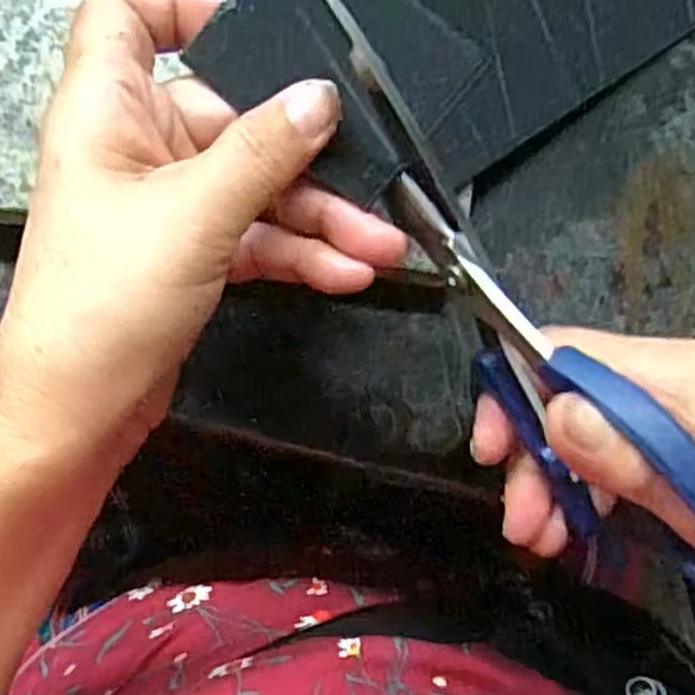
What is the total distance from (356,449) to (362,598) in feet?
0.30

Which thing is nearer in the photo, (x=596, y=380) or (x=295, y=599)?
(x=596, y=380)

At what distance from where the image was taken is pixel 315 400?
0.30 m

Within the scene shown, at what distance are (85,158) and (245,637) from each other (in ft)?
0.72

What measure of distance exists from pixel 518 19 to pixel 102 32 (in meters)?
0.17

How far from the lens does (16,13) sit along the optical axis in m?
0.26

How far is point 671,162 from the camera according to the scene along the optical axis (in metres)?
0.34

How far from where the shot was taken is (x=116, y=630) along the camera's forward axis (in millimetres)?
353

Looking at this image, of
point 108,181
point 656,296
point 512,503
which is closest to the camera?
point 108,181

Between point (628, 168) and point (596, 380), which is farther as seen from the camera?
point (628, 168)

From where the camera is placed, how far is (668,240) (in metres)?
0.34

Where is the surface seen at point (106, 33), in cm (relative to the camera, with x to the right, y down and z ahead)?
(-6.3, -8.0, 20.8)

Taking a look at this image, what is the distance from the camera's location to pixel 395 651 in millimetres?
306

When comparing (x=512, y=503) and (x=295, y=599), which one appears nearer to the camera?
(x=512, y=503)

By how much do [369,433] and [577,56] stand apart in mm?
163

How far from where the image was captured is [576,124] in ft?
1.09

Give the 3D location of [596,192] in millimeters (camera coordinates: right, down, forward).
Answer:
(95, -59, 332)

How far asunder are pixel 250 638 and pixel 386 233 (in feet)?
0.63

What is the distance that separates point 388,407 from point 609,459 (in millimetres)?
114

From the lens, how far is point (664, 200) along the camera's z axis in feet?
1.11

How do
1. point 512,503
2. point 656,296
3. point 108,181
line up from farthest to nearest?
point 656,296 > point 512,503 > point 108,181

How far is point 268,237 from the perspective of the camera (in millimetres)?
234

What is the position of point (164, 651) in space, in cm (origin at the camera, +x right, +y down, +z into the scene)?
(-8.0, 13.3, 32.7)
